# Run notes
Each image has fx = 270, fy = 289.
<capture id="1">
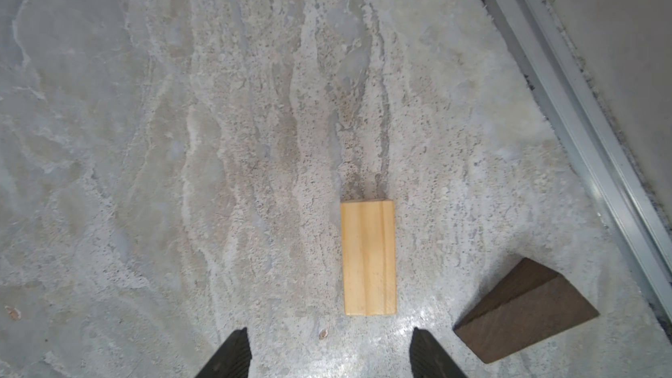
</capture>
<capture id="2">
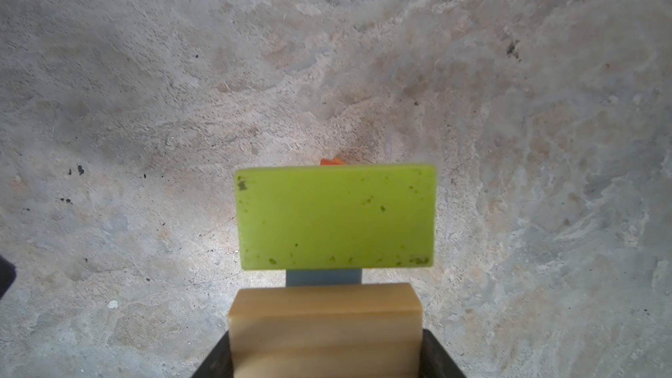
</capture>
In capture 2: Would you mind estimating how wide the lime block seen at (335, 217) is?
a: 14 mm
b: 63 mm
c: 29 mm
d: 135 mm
c
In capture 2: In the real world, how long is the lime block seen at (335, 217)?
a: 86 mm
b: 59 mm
b
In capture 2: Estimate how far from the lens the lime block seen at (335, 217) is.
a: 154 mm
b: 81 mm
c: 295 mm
b
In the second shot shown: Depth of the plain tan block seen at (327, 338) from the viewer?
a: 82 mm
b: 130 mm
a
